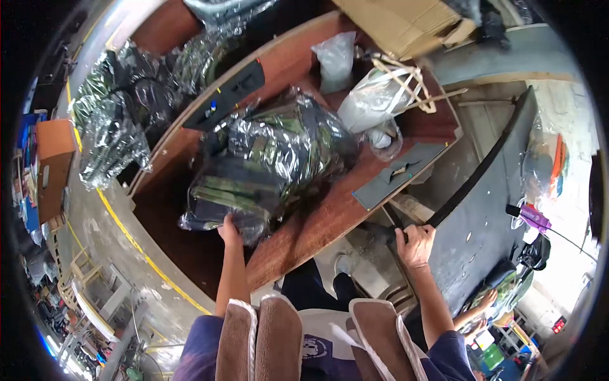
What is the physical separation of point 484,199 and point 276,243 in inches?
34.87

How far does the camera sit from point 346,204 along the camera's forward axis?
766 mm

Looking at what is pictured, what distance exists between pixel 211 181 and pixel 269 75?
1.610ft

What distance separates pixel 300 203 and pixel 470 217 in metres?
0.814

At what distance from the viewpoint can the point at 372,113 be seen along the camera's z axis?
2.284ft

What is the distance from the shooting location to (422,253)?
445 millimetres

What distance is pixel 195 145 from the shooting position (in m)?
0.745

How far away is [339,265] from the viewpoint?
1.354 meters

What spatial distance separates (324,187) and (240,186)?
46.8cm

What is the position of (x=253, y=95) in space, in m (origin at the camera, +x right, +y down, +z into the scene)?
(-0.223, -0.423, 0.689)

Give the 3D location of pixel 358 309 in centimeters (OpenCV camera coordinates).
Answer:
(7.1, 15.5, 23.4)

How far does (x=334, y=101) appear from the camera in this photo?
3.532ft

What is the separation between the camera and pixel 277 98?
0.904 metres

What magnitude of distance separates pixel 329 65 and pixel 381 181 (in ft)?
1.776

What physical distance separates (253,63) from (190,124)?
284mm

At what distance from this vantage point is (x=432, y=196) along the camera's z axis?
1.319 metres

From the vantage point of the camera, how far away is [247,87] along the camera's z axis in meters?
0.558

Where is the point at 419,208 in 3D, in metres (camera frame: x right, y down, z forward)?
(0.383, 0.034, 0.591)
